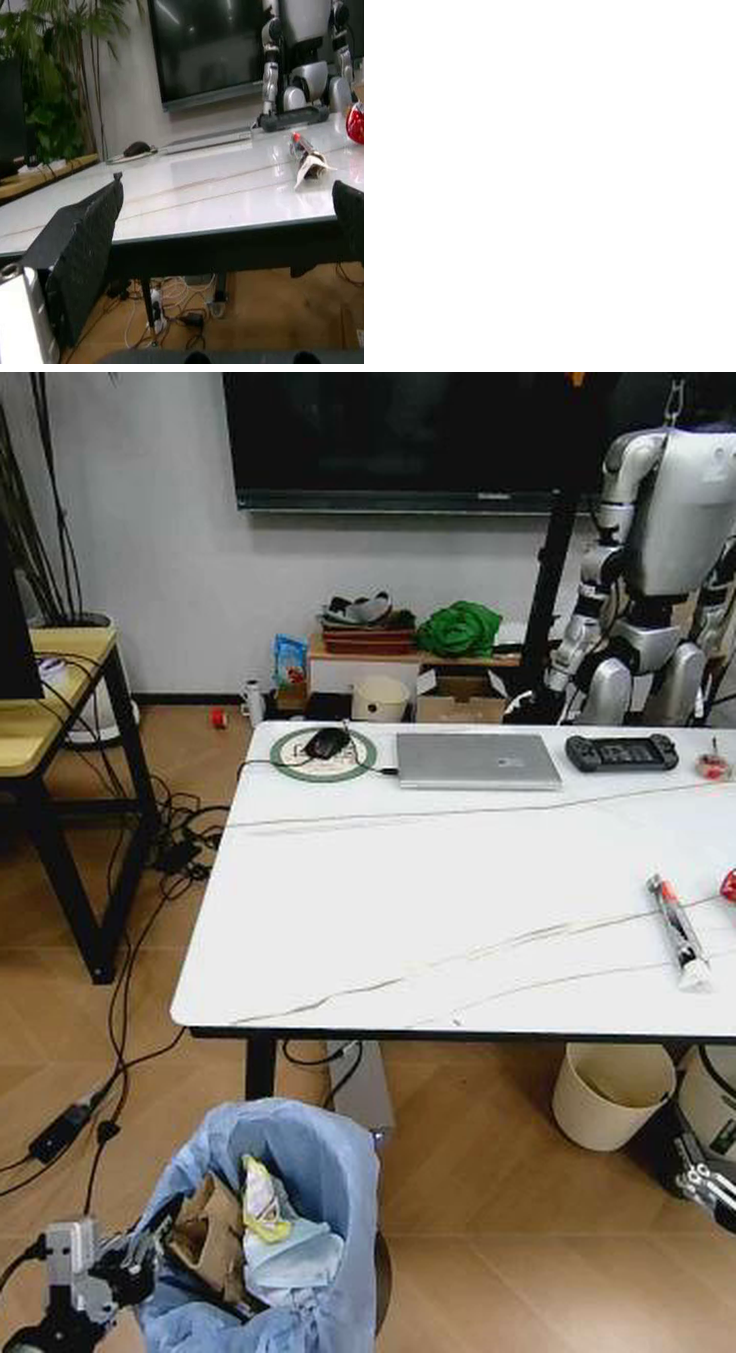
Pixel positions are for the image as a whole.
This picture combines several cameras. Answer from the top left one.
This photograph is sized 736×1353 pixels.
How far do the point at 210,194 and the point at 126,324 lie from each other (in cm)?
133.3

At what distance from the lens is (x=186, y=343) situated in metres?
1.265

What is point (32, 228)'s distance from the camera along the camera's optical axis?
428mm

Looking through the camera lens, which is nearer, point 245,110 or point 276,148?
point 276,148

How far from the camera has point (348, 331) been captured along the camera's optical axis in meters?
0.842

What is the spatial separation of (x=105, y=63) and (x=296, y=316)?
2608 millimetres

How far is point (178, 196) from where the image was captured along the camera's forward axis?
0.402 meters

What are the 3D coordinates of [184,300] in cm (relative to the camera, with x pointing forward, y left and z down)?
(155.7, -1.6, 56.0)

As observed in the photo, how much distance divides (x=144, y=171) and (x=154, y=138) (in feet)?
7.056

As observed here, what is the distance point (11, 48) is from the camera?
2.352m

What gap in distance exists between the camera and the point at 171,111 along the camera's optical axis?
2.708m

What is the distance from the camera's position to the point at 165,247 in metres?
0.290

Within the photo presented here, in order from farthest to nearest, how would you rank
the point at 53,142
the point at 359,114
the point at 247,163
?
the point at 53,142 → the point at 247,163 → the point at 359,114

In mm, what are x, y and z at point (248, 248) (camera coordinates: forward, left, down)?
(263, -72, 54)

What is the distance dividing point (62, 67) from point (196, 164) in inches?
97.51

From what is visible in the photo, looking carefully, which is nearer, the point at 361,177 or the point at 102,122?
the point at 361,177

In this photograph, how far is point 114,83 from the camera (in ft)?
9.203

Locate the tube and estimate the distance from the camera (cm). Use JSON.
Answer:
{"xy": [305, 161], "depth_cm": 30.8}
